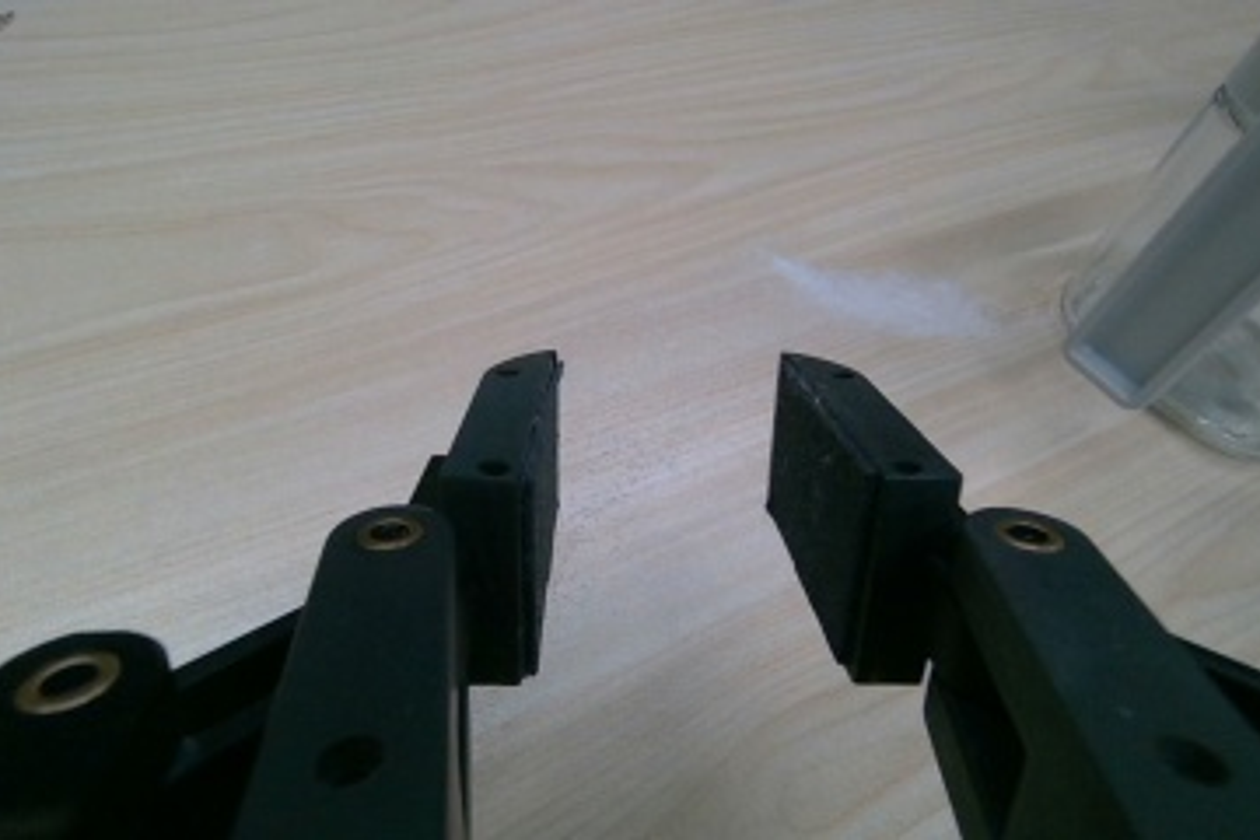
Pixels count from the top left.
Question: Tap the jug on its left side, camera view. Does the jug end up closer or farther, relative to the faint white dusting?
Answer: farther

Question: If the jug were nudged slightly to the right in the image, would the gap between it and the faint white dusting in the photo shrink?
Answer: no

